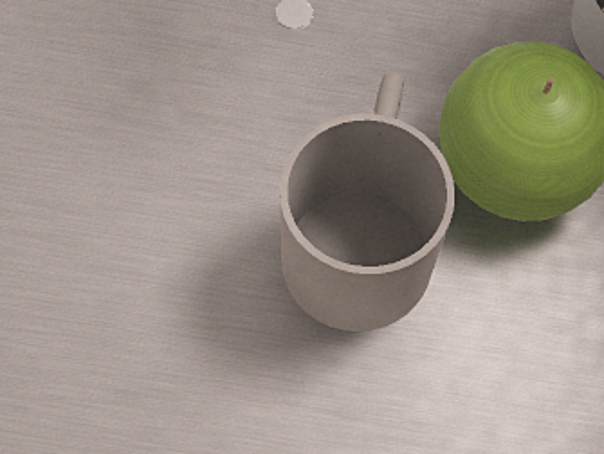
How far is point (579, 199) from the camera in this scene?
47.4 centimetres

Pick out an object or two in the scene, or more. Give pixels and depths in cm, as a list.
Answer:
- mug (363, 215): 51.3 cm

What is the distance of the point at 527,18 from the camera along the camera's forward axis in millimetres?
558

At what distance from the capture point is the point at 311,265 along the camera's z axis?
1.441 ft

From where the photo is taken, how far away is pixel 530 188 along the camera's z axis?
46.3 cm

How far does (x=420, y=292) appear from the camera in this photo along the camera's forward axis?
487mm

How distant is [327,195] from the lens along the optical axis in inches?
20.19

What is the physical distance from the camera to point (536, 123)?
454 millimetres

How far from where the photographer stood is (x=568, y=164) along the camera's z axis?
458 mm

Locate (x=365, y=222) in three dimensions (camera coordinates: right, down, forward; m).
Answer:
(0.030, -0.002, 0.512)
